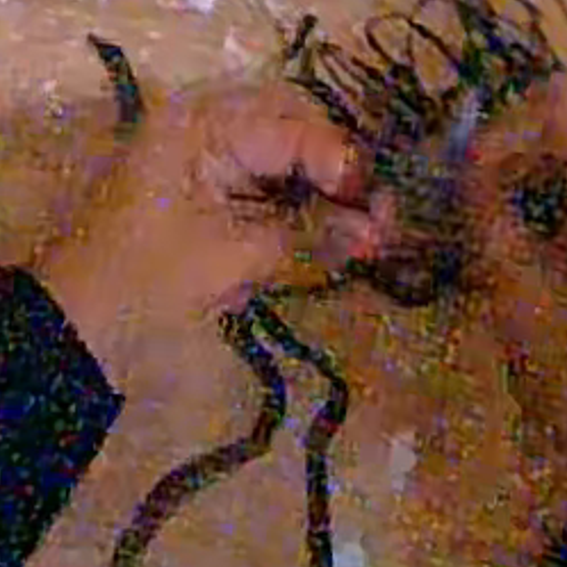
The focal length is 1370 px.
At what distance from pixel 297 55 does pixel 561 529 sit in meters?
0.197

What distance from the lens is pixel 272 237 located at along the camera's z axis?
1.579ft

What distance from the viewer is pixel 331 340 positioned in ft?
1.518

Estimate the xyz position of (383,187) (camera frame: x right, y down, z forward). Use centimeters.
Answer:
(3.6, -3.4, 48.9)

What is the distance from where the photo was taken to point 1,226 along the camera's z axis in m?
0.479

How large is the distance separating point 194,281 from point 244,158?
53 mm

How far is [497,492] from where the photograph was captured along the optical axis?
443 mm

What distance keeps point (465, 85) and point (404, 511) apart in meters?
0.158

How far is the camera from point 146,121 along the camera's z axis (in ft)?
1.639

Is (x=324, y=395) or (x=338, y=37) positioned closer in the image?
(x=324, y=395)

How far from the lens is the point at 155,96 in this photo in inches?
19.82

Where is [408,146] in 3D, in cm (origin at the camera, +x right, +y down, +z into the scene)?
(4.5, -4.9, 49.4)

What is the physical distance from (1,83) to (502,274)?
19.4cm

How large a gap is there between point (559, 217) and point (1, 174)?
0.197 m

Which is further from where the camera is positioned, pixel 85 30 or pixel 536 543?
pixel 85 30

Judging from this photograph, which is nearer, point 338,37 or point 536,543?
point 536,543

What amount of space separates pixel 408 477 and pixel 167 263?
0.110 meters

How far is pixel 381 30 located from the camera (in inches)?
20.18

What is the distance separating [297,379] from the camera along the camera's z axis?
0.456 metres

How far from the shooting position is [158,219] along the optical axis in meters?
0.483

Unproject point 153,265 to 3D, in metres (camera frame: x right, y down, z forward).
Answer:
(-0.045, -0.006, 0.474)
